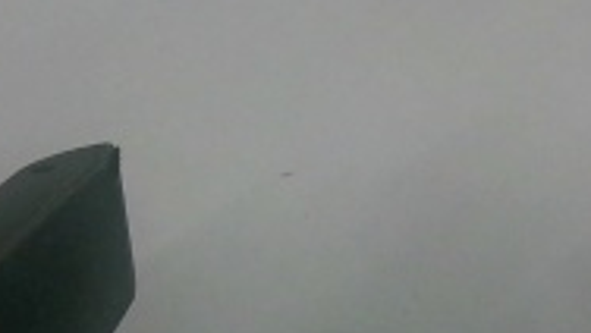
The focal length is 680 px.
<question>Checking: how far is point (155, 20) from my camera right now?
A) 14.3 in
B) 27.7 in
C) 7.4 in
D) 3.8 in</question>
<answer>C</answer>
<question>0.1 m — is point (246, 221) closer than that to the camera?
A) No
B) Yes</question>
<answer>A</answer>
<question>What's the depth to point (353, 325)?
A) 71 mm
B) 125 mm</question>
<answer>B</answer>
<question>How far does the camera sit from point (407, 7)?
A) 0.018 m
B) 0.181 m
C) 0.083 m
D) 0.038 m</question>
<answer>B</answer>
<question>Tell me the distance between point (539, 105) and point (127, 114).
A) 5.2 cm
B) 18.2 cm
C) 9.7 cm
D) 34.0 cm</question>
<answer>C</answer>
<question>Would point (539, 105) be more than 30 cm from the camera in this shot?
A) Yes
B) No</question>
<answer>B</answer>
